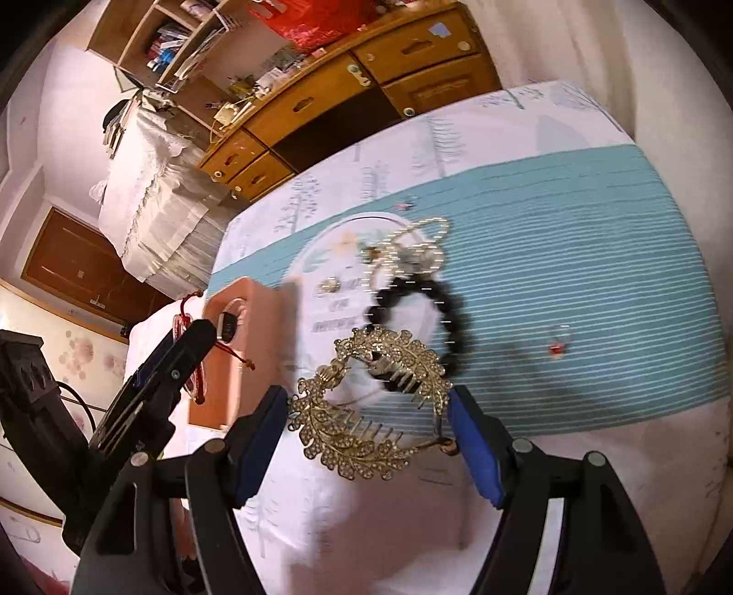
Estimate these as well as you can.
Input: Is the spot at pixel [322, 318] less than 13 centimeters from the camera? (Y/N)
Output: N.
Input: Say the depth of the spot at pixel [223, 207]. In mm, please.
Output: About 1180 millimeters.
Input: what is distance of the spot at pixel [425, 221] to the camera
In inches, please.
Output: About 9.4 inches.
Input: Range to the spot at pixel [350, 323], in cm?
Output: The camera is 24.9 centimeters from the spot at pixel [350, 323].
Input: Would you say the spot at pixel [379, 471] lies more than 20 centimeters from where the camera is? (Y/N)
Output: N.
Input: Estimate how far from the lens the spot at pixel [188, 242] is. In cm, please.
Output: Approximately 133.0 centimeters.
